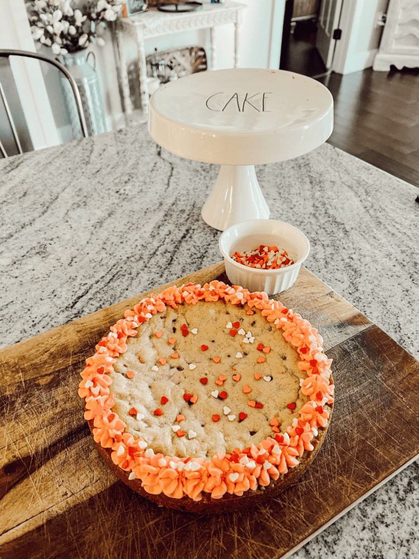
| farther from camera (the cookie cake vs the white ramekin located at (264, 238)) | The white ramekin |
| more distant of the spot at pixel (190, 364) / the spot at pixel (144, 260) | The spot at pixel (144, 260) |
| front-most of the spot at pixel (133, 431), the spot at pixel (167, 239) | The spot at pixel (133, 431) |
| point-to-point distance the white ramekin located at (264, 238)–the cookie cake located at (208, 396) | 217 mm |
